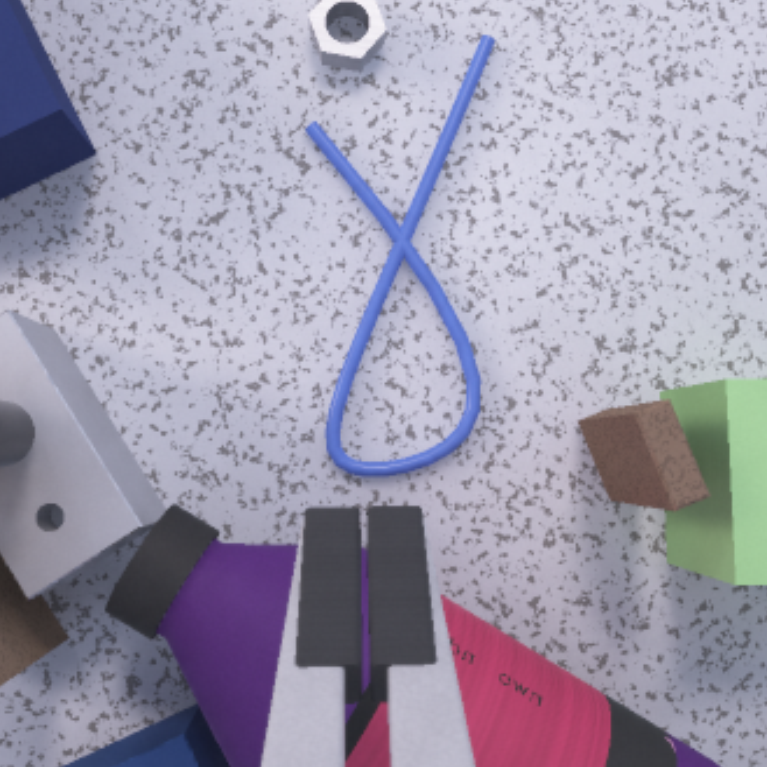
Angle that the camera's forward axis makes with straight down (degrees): 5
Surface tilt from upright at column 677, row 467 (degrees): 90
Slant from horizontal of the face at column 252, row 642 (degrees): 30
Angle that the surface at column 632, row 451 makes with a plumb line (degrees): 0
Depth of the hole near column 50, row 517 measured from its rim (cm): 1.2
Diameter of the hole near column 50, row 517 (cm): 0.7
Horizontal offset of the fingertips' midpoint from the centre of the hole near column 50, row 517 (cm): 7.1
